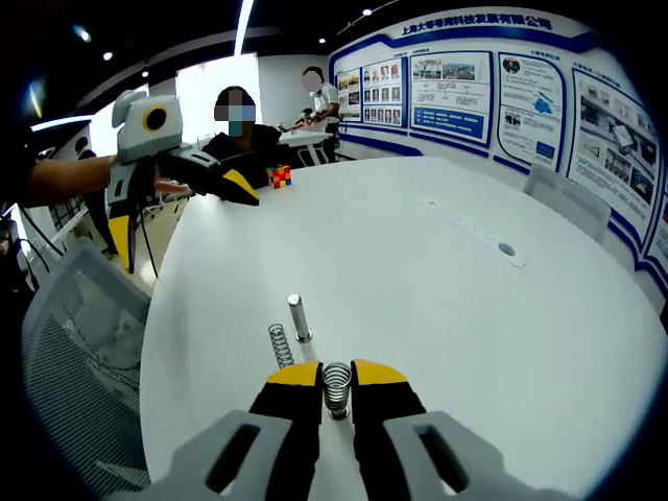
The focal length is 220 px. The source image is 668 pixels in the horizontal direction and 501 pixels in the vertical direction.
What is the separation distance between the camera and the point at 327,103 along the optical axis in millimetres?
2243

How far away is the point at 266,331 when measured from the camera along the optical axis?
0.722ft

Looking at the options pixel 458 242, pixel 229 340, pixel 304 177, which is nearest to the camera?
pixel 229 340

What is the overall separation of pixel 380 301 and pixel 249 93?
4851 mm

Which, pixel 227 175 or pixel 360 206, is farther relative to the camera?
pixel 360 206

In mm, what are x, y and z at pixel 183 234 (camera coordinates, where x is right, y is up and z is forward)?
(-355, 54, 413)

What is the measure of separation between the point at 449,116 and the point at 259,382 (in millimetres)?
2688

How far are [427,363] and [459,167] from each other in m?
0.973

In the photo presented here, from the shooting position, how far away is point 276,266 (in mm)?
309

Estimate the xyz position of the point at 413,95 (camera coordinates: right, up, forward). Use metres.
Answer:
(0.962, 2.065, 2.117)

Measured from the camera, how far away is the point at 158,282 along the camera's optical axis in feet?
0.930

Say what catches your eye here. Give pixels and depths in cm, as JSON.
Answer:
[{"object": "loose spring", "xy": [279, 346], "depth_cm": 20.3}, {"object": "colour cube", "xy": [279, 175], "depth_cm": 58.0}, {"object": "bare metal pin", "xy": [300, 318], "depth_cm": 18.9}]

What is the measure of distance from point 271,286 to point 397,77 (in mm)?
3277

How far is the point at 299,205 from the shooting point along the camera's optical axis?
486 millimetres

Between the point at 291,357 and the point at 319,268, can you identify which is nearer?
the point at 291,357

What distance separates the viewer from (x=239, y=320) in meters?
0.230

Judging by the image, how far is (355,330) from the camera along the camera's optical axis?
0.722ft

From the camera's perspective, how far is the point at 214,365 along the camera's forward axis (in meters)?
0.181
